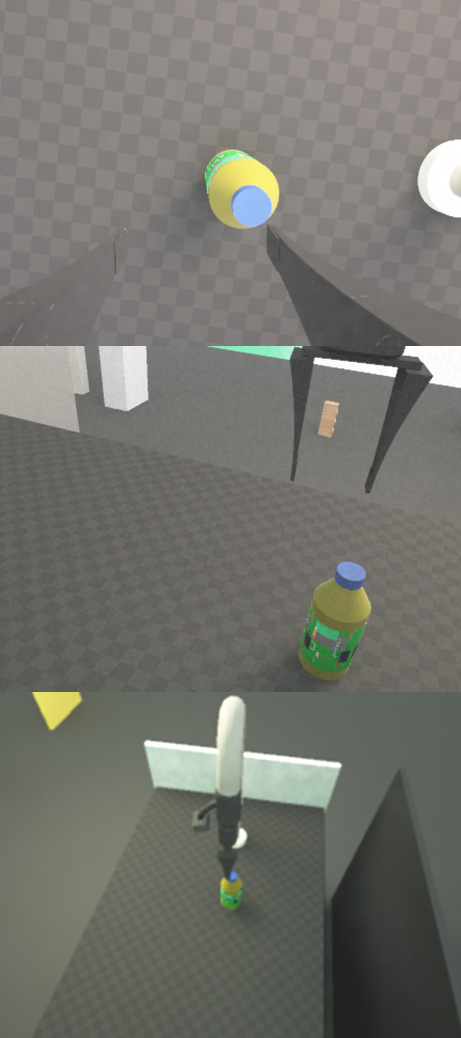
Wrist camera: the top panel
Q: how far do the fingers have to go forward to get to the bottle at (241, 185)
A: 11.1cm
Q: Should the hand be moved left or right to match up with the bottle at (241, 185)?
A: Right
